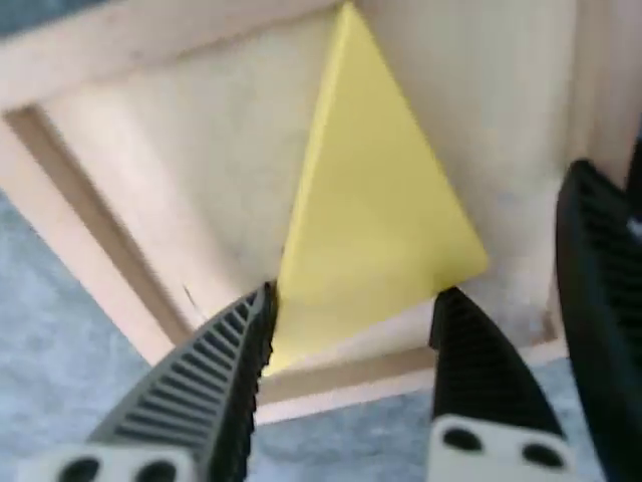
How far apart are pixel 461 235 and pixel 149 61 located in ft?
0.248

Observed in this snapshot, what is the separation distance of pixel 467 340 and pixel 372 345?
4.2 cm

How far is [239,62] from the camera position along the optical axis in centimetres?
8.2

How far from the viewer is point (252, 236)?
0.108 meters

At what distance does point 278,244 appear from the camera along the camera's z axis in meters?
0.111

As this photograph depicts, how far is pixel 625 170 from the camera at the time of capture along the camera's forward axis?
97 mm

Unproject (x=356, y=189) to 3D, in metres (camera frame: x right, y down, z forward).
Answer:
(0.008, -0.011, 0.097)

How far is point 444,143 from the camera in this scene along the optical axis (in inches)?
3.77

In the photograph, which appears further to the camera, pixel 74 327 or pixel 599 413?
pixel 74 327

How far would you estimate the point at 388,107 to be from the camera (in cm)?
8.6

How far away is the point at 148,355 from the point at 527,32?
0.115 m

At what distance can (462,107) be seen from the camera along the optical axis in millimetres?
91

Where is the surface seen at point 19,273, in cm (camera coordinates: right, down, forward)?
(-6.6, 0.7, 10.1)

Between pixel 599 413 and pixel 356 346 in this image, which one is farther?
pixel 356 346

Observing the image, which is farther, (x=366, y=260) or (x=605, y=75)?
(x=366, y=260)

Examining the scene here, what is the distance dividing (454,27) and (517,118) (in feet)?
0.079

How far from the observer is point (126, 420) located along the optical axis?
82mm
